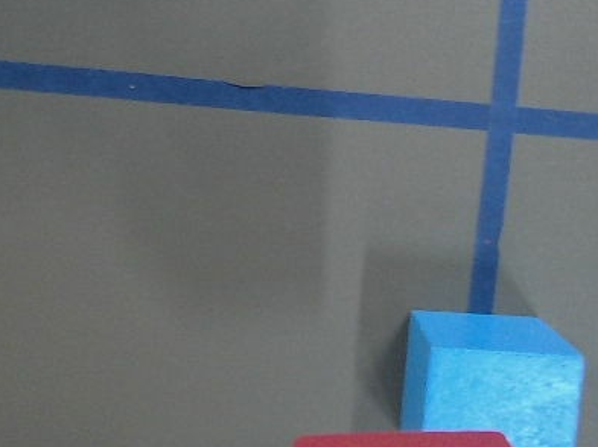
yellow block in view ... False.
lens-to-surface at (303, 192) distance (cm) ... 27
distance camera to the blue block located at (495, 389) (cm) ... 22
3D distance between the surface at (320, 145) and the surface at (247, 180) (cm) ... 3
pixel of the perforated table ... No perforated table visible.
